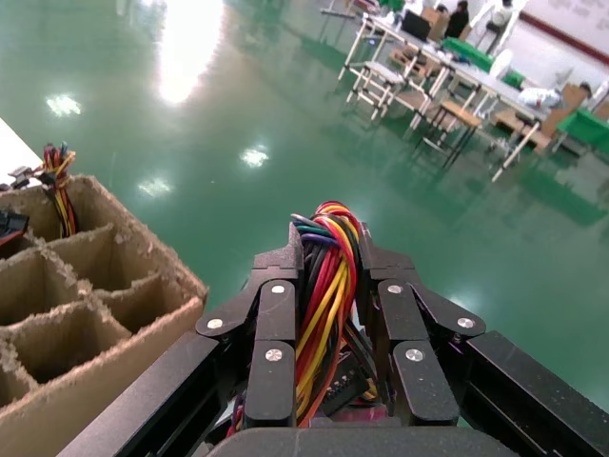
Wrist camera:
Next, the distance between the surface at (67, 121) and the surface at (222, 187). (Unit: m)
0.93m
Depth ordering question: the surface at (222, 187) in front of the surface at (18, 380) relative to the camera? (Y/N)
N
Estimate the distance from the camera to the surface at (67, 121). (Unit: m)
2.31m
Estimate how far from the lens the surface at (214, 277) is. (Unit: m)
1.93m
